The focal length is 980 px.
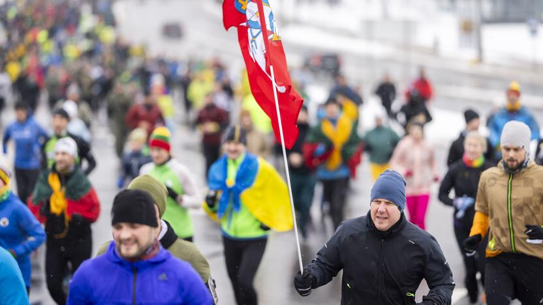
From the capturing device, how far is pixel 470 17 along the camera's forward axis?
48.4 meters

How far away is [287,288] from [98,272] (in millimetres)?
5863

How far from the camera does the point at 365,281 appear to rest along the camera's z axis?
5434 millimetres

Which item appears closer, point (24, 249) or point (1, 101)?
point (24, 249)

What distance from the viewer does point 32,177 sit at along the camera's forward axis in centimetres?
1353

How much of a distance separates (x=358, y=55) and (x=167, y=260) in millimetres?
47794

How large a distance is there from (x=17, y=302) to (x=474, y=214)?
5.08 m

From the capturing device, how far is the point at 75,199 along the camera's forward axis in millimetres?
8320

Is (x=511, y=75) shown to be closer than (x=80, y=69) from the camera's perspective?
No

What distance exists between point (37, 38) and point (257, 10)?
43291 mm

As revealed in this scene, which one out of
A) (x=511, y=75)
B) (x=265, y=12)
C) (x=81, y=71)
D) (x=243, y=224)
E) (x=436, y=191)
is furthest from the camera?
(x=511, y=75)

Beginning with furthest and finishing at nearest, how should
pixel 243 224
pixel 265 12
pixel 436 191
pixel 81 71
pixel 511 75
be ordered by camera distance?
pixel 511 75 > pixel 81 71 > pixel 436 191 > pixel 243 224 > pixel 265 12

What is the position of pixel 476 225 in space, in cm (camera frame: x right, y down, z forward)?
(150, 53, 718)

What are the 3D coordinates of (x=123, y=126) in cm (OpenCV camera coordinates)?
(-294, -52, 1938)

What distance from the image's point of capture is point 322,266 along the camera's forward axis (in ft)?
18.6

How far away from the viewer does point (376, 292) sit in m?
5.40

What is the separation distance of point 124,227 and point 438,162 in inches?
642

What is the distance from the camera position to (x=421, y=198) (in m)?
11.2

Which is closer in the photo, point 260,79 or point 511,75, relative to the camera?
point 260,79

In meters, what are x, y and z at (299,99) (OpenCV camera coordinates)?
(0.18, -0.34, 6.30)

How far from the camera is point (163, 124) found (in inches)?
651

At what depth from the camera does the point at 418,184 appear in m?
11.3

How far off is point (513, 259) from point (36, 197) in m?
4.06
